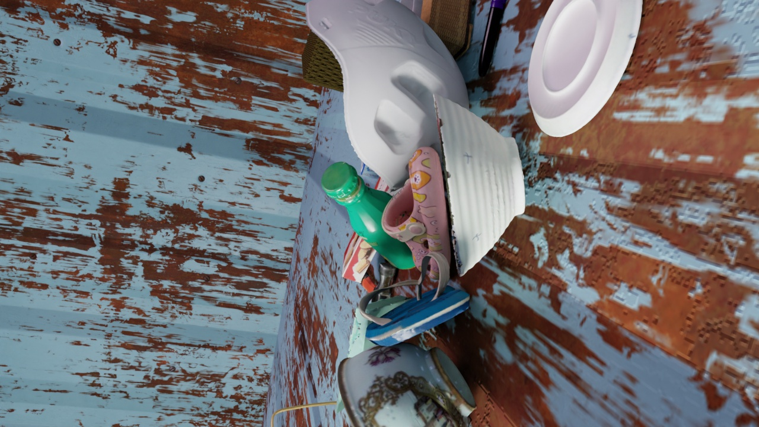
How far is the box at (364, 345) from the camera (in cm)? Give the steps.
Edge pixels: (402, 296), (335, 412)
True span ≈ 18.1 cm
Apparent span = √((402 − 335)² + (412 − 296)²) = 134 px
Focal length ≈ 540 px
Depth = focal length × true span ÷ apparent span = 540 × 18.1 ÷ 134 = 72.9 cm
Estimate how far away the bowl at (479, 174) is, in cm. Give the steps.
Edge pixels: (437, 95), (460, 276)
True span ≈ 17.6 cm
Apparent span = √((460 − 437)² + (276 − 95)²) = 182 px
Depth = focal length × true span ÷ apparent span = 540 × 17.6 ÷ 182 = 52.2 cm
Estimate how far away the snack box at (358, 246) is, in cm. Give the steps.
Edge pixels: (377, 179), (367, 272)
True span ≈ 16.5 cm
Apparent span = √((377 − 367)² + (272 − 179)²) = 94 px
Depth = focal length × true span ÷ apparent span = 540 × 16.5 ÷ 94 = 94.8 cm
